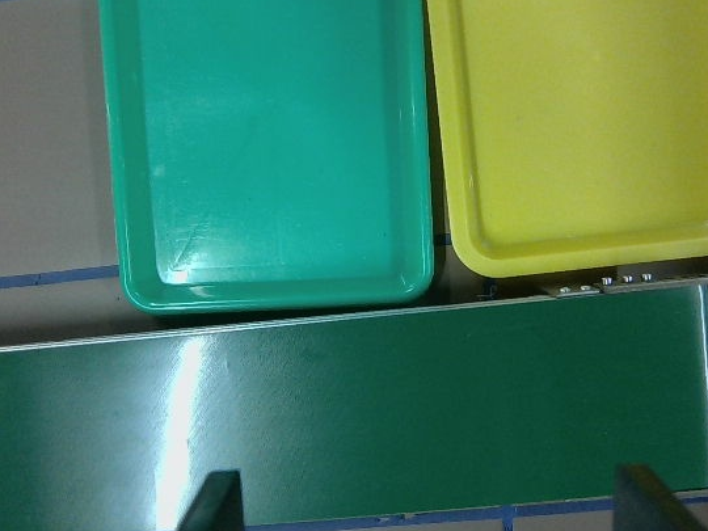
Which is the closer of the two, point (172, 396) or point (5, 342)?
point (172, 396)

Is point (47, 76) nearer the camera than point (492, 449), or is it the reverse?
point (492, 449)

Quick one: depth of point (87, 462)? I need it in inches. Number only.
18.4

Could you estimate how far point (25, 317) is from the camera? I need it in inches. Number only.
21.0

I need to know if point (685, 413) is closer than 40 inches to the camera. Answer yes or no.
Yes.

